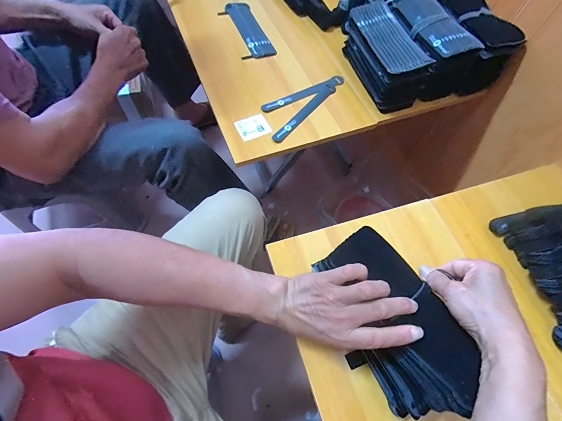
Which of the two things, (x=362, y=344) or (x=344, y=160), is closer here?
(x=362, y=344)

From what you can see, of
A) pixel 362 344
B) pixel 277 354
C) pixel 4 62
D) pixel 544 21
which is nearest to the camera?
pixel 362 344

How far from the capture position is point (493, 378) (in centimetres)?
24.2

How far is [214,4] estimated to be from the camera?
0.782 meters

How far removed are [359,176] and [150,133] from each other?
745 millimetres

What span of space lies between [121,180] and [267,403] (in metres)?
0.665

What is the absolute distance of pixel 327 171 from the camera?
1050 millimetres

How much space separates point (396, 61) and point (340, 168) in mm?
525

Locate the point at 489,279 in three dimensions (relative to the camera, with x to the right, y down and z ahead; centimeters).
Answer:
(22.1, 7.4, 29.7)

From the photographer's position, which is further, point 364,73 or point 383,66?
point 364,73

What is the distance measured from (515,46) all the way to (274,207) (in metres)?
0.772

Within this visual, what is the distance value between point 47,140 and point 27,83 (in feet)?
0.923

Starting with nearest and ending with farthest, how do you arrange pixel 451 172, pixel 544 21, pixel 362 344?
1. pixel 362 344
2. pixel 544 21
3. pixel 451 172

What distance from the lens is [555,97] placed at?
54.2cm

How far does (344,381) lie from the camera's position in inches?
14.26

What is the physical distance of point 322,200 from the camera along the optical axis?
3.560 feet

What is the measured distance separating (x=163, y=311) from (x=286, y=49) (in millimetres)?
598

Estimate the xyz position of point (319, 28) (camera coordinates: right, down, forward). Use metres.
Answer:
(0.095, -0.449, 0.712)

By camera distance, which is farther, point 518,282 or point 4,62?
point 4,62

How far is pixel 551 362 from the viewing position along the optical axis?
1.283 ft

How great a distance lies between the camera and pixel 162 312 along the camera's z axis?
429mm

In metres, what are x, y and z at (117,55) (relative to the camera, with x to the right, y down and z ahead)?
(-0.328, -0.311, 0.584)

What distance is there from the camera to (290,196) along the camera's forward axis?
1079 mm
